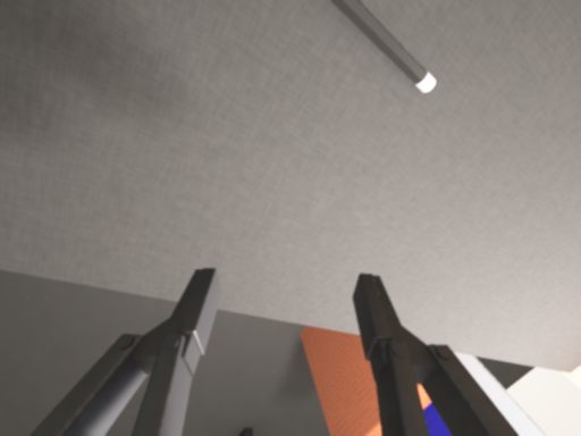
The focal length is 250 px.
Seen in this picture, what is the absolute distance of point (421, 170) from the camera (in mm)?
220

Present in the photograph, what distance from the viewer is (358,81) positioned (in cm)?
17.2

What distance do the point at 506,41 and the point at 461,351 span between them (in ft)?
1.440

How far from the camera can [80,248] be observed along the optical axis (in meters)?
0.182

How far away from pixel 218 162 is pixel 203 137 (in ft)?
0.062

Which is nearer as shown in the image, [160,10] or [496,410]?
[496,410]

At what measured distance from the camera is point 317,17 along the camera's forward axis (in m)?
0.149

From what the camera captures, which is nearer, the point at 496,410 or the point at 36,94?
the point at 496,410

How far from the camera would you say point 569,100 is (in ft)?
0.724

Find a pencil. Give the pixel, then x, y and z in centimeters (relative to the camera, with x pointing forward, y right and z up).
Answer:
(386,42), at (15.5, 6.1, 11.1)

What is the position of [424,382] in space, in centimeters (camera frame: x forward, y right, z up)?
(8.9, 4.9, -5.9)

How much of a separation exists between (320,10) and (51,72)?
15.5 cm

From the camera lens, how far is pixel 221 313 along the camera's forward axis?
1.450 m

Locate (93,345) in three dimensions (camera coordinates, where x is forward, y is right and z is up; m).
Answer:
(1.342, -1.073, -0.696)

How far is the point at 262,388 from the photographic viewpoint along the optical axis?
6.315 ft

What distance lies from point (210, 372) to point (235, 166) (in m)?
1.930

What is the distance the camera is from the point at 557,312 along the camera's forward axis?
0.427 m

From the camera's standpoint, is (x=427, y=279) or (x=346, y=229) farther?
(x=427, y=279)
